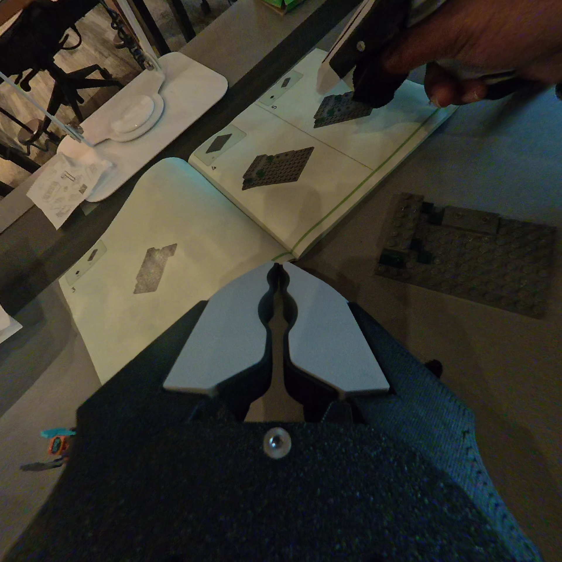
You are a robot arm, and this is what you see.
In terms of distance to the camera, between the spot at column 374, row 2 and the spot at column 65, row 58 the larger belongs to the spot at column 65, row 58.
The matte grey-brown table @ column 492, row 375 has a depth from the camera of 14.0 cm.
From where the picture was taken, the spot at column 46, row 241 is about 27.8 cm away.
Measured point to point, the lego build @ column 474, row 255 and the open instruction booklet @ column 188, row 231 are 21.9 cm apart.
By my estimate, the open instruction booklet @ column 188, row 231 is 20.5 cm from the camera.
